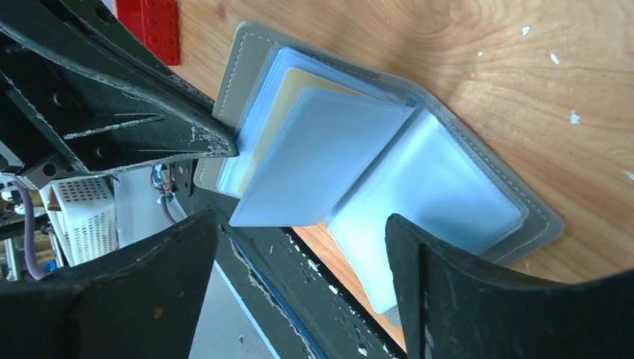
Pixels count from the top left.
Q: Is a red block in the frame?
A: yes
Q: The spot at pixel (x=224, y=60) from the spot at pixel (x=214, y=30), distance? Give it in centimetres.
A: 3.0
